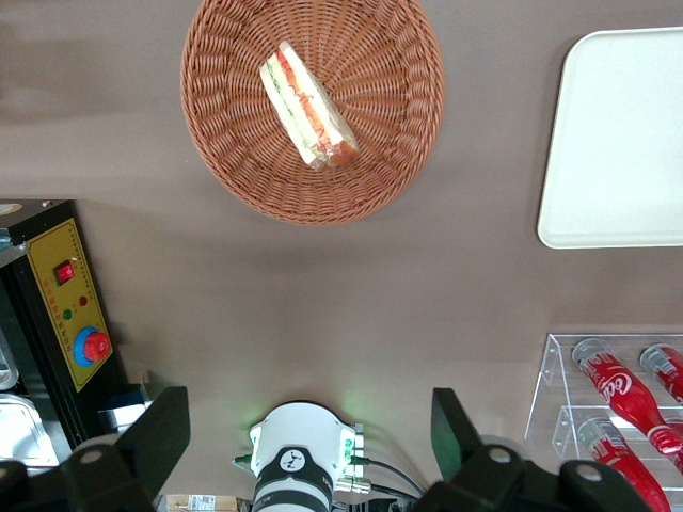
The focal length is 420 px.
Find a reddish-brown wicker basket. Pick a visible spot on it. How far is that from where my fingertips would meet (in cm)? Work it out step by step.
Where the fingertips would meet: pixel (313, 394), depth ≈ 16.3 cm
Reddish-brown wicker basket: pixel (374, 53), depth ≈ 47.5 cm
Forward = object depth − fingertip depth = 47.5 − 16.3 = 31.2 cm
Right of the fingertips ≈ 4.6 cm
Down from the fingertips ≈ -29.2 cm
Total distance = √(forward² + right² + down²) = √(31.2² + 4.6² + (-29.2)²) = 43.0 cm
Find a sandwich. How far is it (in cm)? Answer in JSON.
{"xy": [323, 139], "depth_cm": 41.2}
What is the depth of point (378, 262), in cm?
60.4
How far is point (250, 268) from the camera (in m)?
0.616
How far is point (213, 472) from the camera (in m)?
0.812
